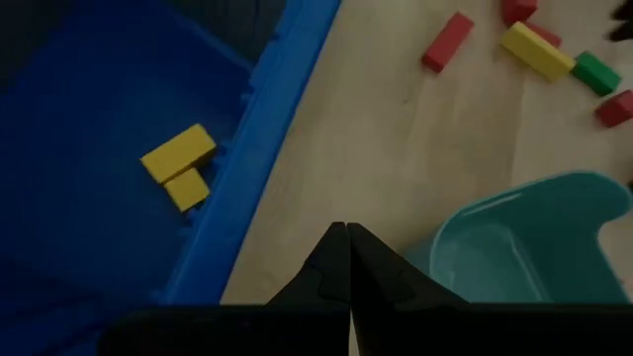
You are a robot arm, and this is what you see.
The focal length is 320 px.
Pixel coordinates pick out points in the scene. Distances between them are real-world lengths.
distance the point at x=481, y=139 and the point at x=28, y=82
approximately 47.8 cm
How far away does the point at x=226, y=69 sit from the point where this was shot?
approximately 34.9 cm
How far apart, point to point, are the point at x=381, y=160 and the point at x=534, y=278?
approximately 20.0 cm
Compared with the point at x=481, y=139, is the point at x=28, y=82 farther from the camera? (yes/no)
no
